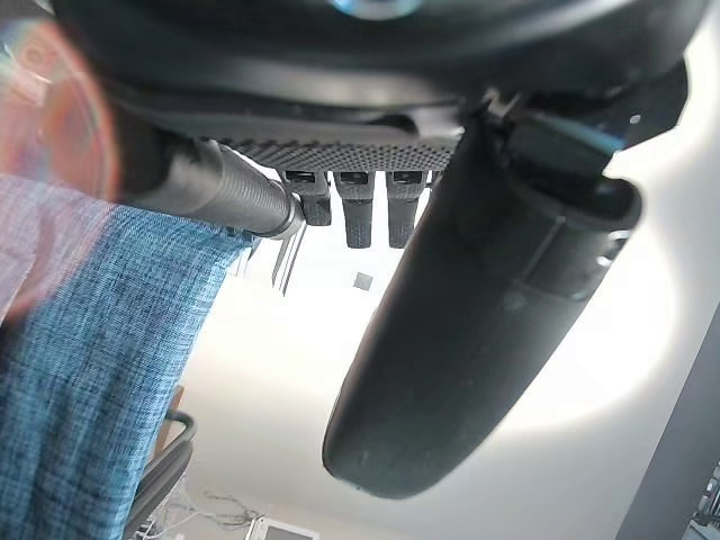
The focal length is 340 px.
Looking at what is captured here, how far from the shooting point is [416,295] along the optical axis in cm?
6.4

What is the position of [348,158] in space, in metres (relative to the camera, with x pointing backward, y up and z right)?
(-0.088, 0.032, -0.007)

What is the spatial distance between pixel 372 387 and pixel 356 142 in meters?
0.055

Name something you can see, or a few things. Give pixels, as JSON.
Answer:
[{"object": "grey ribbed handle", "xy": [221, 186]}]

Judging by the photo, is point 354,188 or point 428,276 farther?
point 354,188

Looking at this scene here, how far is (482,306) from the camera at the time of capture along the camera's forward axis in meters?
0.061

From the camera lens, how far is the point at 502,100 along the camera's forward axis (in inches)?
2.05

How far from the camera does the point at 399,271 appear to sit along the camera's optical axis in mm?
65

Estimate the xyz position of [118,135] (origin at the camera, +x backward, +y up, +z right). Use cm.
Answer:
(-6.6, 2.9, -5.0)

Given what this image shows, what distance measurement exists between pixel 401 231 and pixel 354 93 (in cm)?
10.7

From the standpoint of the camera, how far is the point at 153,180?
73 mm

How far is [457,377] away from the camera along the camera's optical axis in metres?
0.070

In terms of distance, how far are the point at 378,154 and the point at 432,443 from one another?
0.072 meters

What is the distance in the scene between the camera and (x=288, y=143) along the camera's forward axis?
8.0cm

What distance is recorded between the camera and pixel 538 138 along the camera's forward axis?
51 mm

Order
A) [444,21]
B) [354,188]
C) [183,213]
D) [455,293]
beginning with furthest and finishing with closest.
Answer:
[354,188] → [183,213] → [455,293] → [444,21]

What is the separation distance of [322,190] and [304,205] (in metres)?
0.022

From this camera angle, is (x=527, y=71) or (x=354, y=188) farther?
(x=354, y=188)
